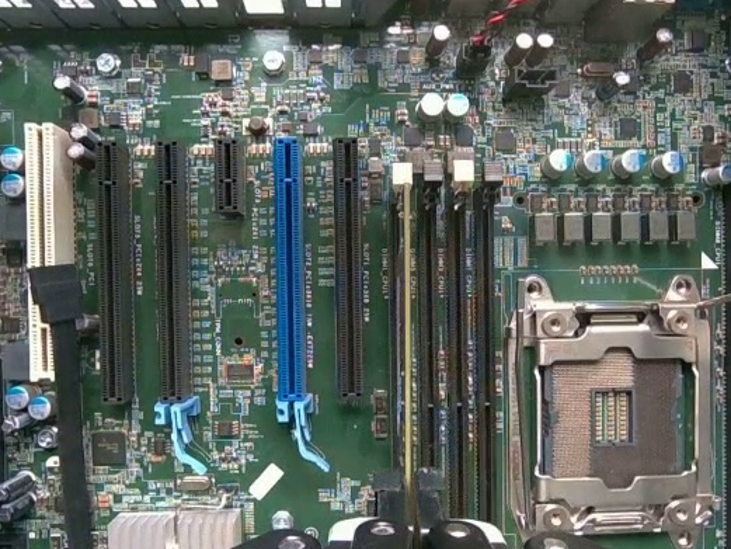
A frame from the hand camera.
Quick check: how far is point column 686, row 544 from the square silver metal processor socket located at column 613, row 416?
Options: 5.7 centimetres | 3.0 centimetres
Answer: 5.7 centimetres
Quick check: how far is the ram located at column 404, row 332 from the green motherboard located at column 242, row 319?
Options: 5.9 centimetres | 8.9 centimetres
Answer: 5.9 centimetres
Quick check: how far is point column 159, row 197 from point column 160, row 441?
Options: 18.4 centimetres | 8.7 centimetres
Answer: 8.7 centimetres
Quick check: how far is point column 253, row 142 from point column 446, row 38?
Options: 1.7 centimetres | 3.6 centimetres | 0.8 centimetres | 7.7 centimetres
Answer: 7.7 centimetres
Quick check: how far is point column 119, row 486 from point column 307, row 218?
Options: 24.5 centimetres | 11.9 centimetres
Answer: 11.9 centimetres
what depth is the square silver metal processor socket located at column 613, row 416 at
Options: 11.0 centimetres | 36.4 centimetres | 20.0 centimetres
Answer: 20.0 centimetres
